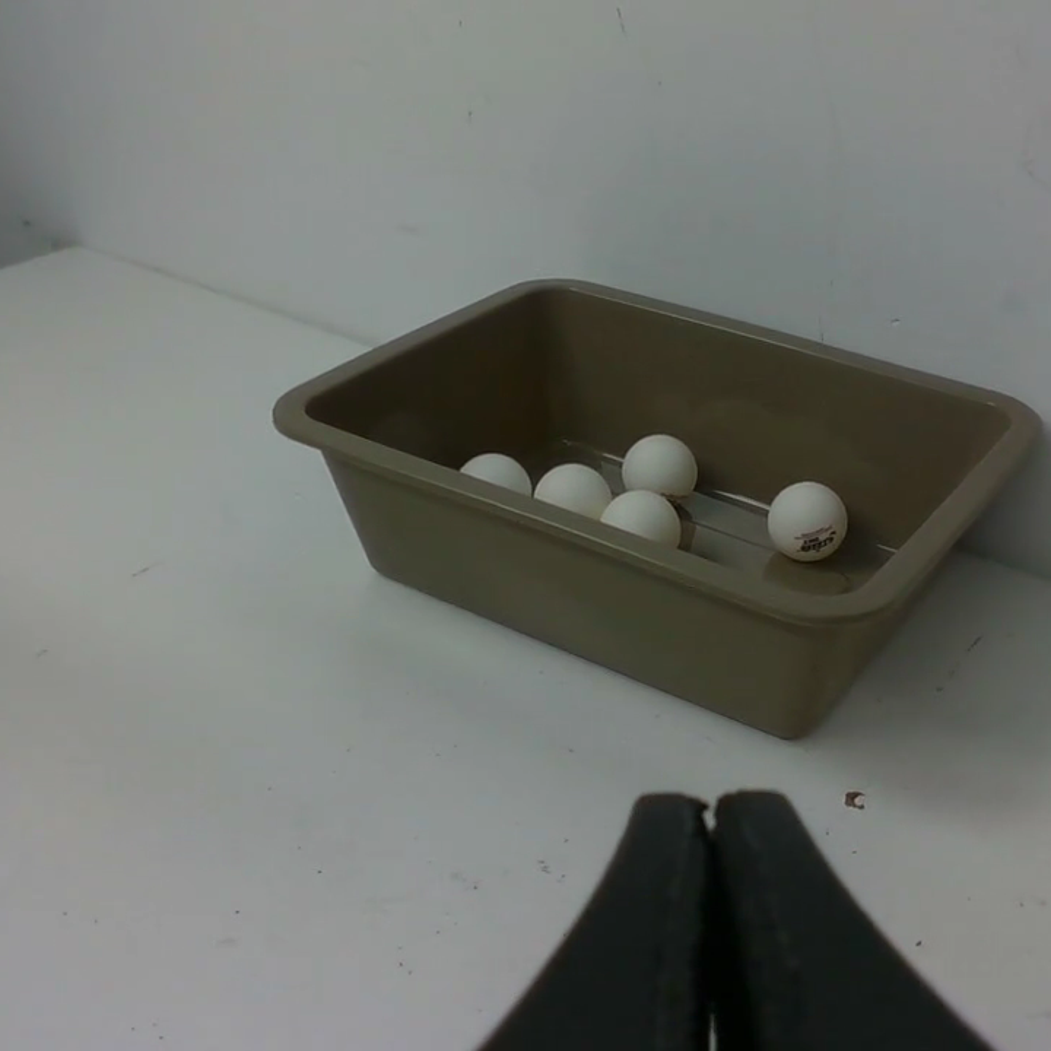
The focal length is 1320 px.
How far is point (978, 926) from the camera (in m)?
0.48
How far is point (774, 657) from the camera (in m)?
0.52
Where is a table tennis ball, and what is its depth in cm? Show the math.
Position in the image: (805, 513)
Edges: (768, 521), (847, 521)
Span in pixels = 847 − 768 = 79 px
Physical span ≈ 3.9 cm
Distance = focal length × physical span / span in pixels = 1320 × 3.9 / 79 = 65.2 cm
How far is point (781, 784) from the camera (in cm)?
54.2
